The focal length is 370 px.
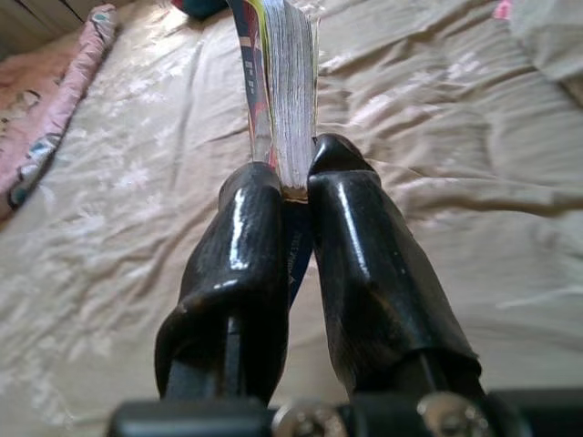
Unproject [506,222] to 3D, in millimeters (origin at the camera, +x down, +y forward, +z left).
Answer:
(8, 336, -202)

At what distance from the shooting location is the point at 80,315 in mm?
482

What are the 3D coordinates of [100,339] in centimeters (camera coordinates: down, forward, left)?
(15.4, 44.4, 23.4)

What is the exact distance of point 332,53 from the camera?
619mm

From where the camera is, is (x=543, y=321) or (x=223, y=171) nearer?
(x=543, y=321)

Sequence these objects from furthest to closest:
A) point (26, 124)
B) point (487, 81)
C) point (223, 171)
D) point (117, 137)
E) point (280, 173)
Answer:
1. point (26, 124)
2. point (117, 137)
3. point (223, 171)
4. point (487, 81)
5. point (280, 173)

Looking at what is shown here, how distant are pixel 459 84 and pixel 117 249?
531 mm

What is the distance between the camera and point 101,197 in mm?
638

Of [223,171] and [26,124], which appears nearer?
[223,171]

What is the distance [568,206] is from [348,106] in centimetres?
30.5

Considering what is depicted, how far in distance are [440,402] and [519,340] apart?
0.28 m

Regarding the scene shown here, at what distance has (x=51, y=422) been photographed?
1.311ft

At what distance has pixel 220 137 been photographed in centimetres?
60.4

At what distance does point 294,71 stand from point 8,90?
1.40m

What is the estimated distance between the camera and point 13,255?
0.63 meters

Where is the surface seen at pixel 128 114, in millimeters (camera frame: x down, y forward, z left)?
(-221, 793, 354)

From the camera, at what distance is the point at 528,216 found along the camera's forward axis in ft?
1.09

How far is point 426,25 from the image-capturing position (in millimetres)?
557

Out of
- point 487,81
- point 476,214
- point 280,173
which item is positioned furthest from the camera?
point 487,81

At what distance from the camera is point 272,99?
0.09 meters

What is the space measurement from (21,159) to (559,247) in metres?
0.96

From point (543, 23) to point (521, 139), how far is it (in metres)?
0.13

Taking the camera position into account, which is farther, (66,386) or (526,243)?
(66,386)
